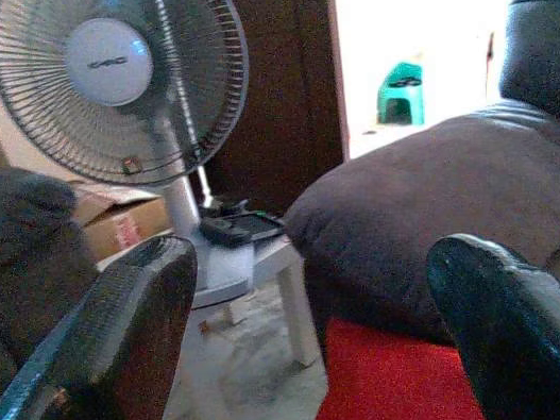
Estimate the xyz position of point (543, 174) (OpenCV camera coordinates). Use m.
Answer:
(0.346, -0.046, 0.561)

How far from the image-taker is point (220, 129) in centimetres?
64.9

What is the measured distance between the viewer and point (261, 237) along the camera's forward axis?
850mm

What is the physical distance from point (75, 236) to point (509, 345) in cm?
92.3

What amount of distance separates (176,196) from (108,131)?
19.9cm

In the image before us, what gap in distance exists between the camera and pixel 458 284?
9.0 centimetres

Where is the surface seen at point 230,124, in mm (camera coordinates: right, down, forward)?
(-75, -127, 648)

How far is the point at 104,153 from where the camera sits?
0.64 metres

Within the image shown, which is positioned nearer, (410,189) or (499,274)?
(499,274)

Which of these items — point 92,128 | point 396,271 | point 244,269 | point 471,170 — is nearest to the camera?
point 396,271

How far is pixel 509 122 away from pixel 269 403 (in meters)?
0.72

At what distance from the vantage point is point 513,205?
0.49 meters

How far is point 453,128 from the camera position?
0.64 metres

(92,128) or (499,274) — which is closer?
(499,274)

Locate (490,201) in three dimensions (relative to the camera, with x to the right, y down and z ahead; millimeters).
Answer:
(234, -10, 476)

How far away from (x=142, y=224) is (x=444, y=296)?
1.01 m

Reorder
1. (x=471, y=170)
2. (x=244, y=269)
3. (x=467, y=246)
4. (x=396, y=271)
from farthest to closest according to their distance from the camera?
(x=244, y=269) → (x=471, y=170) → (x=396, y=271) → (x=467, y=246)

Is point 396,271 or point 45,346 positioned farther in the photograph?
point 396,271

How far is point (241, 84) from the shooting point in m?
0.64

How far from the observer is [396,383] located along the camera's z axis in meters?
0.41

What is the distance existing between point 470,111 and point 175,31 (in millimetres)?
523

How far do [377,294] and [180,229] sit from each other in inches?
18.89

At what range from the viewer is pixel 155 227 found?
3.493 ft
